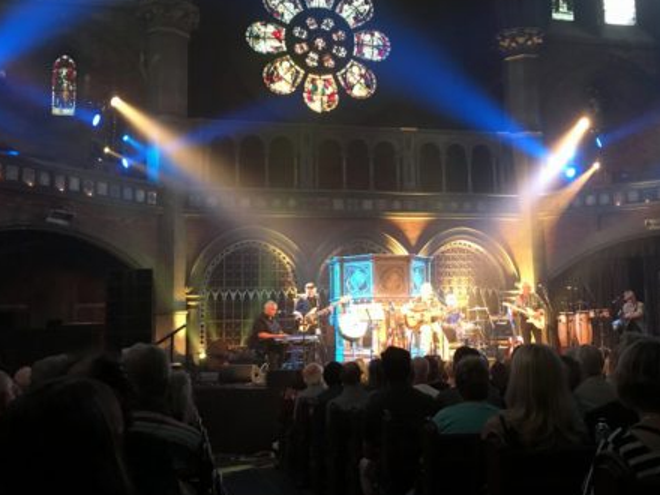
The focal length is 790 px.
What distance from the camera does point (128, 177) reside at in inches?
728

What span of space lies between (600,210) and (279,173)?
28.4 ft

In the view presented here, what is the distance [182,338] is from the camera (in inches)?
743

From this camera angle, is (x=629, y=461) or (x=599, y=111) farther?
(x=599, y=111)

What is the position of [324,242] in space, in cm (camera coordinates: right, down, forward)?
(-13, -13, 2016)

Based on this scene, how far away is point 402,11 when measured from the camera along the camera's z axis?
24174 mm

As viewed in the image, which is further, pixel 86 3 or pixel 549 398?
pixel 86 3

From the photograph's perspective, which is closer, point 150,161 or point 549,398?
point 549,398

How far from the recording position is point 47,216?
16.0m

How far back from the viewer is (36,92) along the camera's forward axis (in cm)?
1991

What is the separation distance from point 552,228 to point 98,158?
11.7 meters

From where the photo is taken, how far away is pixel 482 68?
23.6m

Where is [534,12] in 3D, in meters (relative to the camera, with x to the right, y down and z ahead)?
(5.83, -6.69, 22.20)

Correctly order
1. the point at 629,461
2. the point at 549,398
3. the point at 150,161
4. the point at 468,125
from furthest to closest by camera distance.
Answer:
the point at 468,125 → the point at 150,161 → the point at 549,398 → the point at 629,461

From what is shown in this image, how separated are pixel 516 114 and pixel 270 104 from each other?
7.00m

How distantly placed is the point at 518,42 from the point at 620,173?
465 cm

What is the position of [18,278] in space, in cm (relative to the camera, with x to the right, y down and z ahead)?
(-745, 73, 1951)

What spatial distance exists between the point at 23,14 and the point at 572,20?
15324mm

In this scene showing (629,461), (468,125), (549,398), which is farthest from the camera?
(468,125)

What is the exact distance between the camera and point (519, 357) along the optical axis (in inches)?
156

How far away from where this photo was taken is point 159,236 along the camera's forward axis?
62.3ft

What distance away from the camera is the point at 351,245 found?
20.5m

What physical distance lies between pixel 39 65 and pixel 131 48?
225 cm
